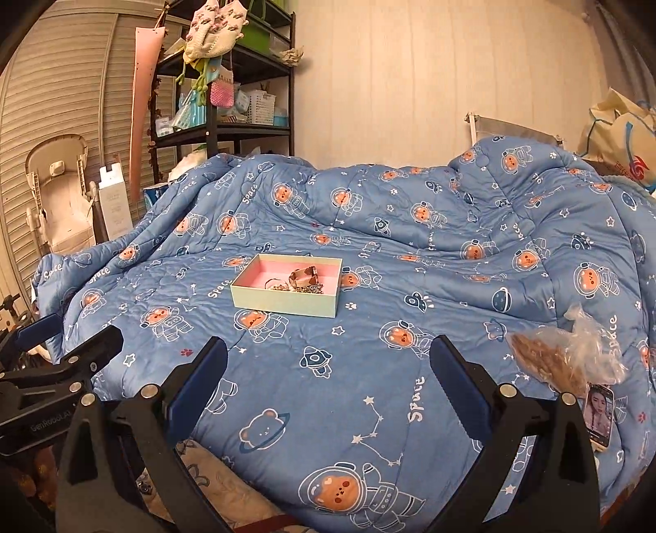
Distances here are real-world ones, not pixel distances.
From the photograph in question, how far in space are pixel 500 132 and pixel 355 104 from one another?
0.897 m

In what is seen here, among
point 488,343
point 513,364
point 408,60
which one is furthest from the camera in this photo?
point 408,60

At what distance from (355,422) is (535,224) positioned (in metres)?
0.621

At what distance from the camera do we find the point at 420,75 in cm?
112.8

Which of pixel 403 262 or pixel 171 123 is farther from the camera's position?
pixel 171 123

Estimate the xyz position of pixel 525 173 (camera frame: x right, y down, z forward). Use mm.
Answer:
(610, -284, 561)

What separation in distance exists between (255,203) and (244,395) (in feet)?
1.992

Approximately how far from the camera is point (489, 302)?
43.2 centimetres

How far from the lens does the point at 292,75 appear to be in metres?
1.347

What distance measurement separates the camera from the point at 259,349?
37.0cm

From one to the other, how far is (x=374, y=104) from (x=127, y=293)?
1570 mm

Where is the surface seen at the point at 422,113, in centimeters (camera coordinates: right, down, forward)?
(56.8, -92.3, 124.4)

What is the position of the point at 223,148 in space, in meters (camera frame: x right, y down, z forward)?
(-0.835, -0.937, 1.736)

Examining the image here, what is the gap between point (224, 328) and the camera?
408 mm

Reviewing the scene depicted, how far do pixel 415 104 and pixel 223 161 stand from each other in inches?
45.20

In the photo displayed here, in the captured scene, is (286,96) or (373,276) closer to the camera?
(373,276)

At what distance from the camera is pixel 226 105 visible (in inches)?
34.56

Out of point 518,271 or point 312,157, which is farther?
point 312,157

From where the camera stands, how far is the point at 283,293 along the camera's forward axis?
1.445 feet

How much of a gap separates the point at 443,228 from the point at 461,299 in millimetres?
315

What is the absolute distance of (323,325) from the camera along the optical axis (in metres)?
0.429

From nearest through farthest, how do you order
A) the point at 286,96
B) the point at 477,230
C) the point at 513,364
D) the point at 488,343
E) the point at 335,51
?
the point at 513,364, the point at 488,343, the point at 477,230, the point at 335,51, the point at 286,96

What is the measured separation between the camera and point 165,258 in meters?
0.644
